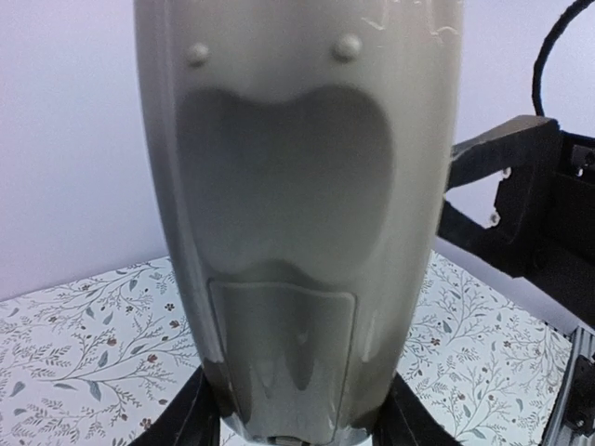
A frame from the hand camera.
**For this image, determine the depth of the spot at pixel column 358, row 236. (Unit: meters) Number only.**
0.045

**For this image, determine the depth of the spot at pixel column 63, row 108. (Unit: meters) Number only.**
0.377

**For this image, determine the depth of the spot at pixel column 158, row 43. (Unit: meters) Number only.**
0.037

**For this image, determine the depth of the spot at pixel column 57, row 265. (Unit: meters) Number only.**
0.468

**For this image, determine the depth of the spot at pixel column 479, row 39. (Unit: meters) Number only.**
0.568

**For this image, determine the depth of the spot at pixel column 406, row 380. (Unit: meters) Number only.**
0.414

